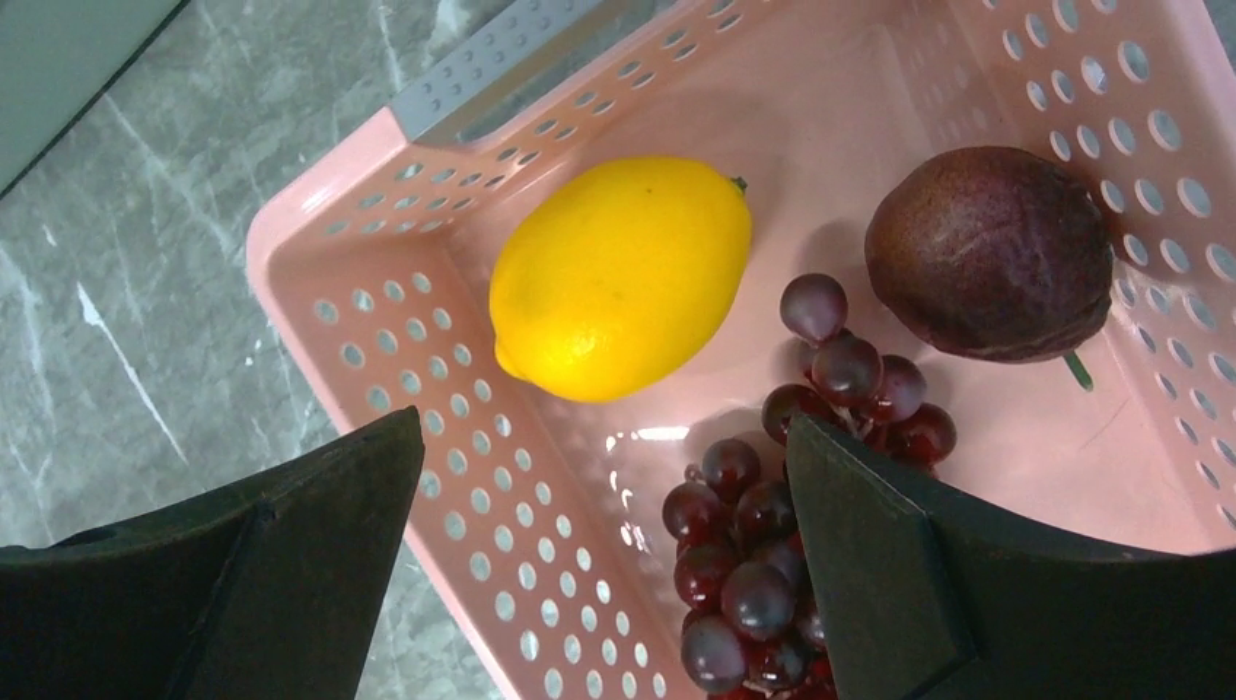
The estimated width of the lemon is 0.064 m.
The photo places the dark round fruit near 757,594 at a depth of 0.172 m.
